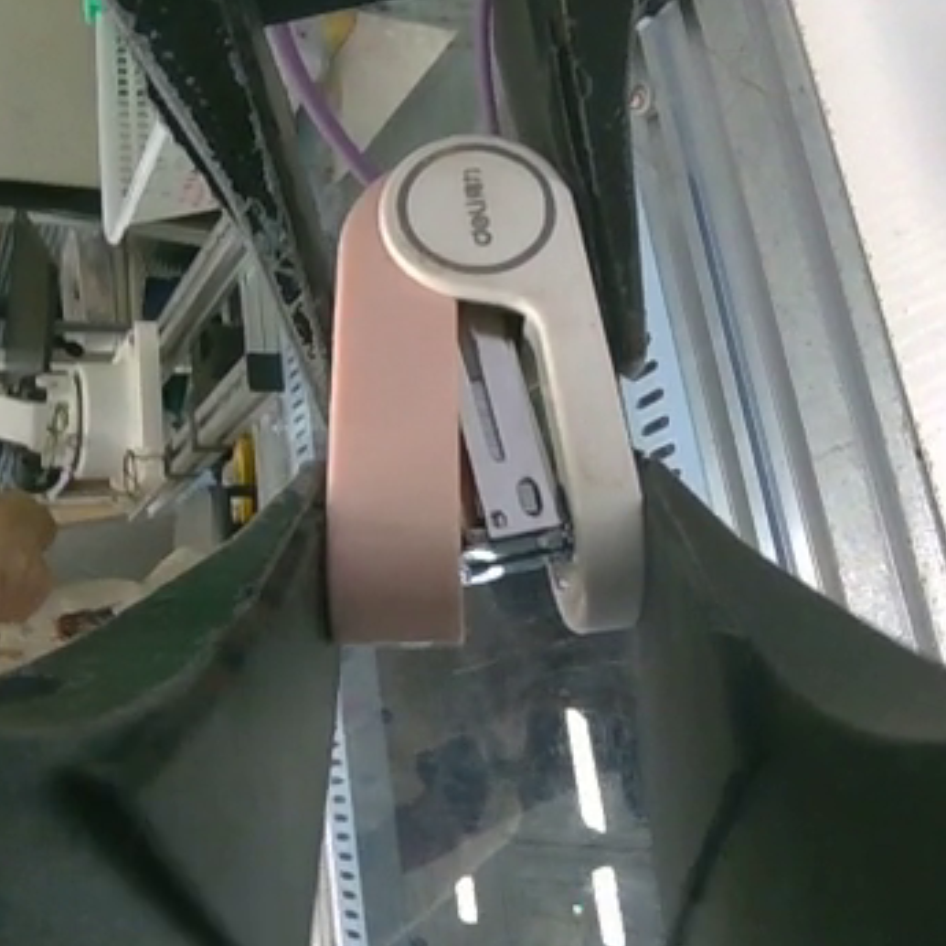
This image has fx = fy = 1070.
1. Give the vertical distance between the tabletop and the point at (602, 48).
About 178 mm.
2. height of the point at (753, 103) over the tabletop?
About 0 mm.
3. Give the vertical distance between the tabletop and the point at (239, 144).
About 219 mm.
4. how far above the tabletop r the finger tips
About 184 mm.
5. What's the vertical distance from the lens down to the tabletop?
About 259 mm.
